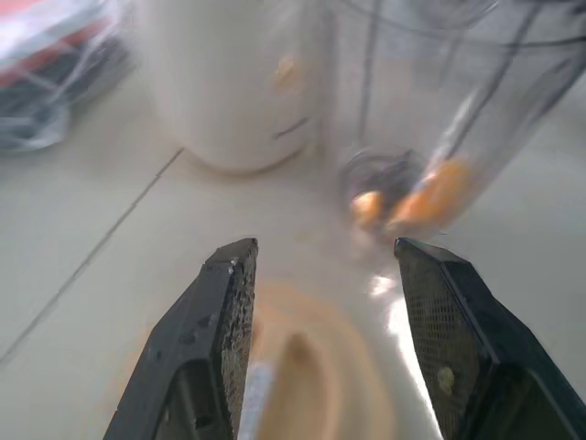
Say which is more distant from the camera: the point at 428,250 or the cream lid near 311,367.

cream lid near 311,367

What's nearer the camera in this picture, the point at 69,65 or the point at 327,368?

point at 327,368

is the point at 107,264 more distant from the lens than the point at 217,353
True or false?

True

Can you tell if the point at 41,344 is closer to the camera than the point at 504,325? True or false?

False

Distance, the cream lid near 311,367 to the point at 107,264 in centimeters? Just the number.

16

